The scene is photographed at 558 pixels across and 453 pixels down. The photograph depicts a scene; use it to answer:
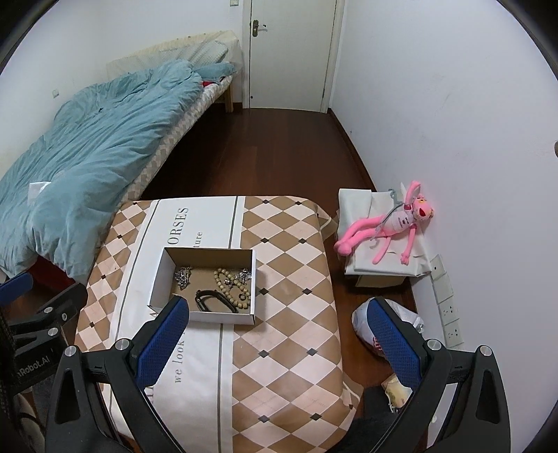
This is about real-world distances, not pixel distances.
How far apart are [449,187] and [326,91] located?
74.75 inches

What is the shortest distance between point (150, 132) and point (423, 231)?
44.61 inches

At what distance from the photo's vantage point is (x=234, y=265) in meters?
0.416

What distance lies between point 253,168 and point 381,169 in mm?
806

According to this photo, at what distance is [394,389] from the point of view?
1.774 ft

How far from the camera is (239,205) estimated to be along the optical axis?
535mm

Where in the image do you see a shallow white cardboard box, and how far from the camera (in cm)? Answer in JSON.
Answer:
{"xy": [158, 278], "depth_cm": 34.0}

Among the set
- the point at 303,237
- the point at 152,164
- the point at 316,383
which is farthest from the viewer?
the point at 152,164

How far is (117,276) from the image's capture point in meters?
0.389

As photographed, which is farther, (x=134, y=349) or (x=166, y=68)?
(x=166, y=68)

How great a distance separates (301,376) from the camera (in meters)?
0.306

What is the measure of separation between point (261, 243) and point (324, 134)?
1647 millimetres

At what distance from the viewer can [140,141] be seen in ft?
1.900

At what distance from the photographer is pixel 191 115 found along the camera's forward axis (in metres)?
0.982

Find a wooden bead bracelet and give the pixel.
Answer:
[226,282]

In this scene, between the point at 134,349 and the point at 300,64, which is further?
the point at 300,64

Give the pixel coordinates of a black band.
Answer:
[213, 301]

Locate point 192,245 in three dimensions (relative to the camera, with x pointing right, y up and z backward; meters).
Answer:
(-0.189, -0.018, -0.456)

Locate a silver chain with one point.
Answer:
[183, 275]

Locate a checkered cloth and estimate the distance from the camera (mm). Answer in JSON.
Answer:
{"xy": [296, 278], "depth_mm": 423}

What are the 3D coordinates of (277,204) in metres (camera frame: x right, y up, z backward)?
(0.001, 0.085, -0.546)

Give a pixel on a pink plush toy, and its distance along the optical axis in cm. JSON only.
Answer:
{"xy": [394, 223], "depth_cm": 77.0}

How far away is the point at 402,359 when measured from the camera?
0.068 meters
